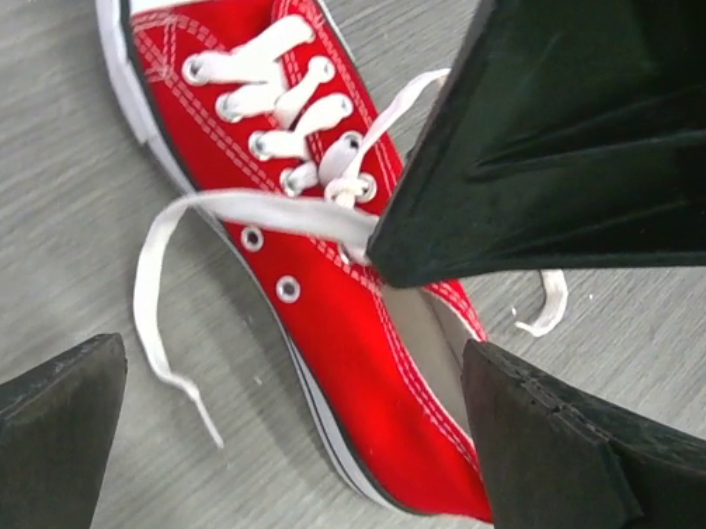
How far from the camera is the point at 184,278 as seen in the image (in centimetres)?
22.5

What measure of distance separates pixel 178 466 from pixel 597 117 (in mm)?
174

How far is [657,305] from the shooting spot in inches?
13.01

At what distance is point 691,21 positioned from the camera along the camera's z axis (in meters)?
0.097

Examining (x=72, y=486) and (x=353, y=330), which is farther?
(x=353, y=330)

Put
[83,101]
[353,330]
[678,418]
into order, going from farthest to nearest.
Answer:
[678,418], [83,101], [353,330]

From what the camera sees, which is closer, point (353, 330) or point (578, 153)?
point (578, 153)

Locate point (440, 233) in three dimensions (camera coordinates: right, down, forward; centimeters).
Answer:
(1.8, -0.6, 13.0)

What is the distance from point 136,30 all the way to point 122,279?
0.283ft

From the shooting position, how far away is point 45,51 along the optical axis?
220mm

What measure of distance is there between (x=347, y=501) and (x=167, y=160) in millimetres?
145

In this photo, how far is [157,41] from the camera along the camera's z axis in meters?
0.196

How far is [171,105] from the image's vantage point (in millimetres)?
199

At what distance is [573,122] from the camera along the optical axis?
0.362 ft

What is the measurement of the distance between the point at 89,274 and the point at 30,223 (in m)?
0.027

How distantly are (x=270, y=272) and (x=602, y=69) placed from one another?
123mm

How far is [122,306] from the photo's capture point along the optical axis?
0.213 metres

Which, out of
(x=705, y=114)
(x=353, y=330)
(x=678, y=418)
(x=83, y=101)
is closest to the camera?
(x=705, y=114)

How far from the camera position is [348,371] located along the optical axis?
200 millimetres

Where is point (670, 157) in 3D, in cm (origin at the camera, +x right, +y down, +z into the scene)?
(5.5, -1.8, 11.0)

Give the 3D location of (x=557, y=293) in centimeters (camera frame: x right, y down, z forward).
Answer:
(9.6, 1.4, 29.4)

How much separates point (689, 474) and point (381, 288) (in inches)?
5.54

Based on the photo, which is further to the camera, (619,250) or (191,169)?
(191,169)
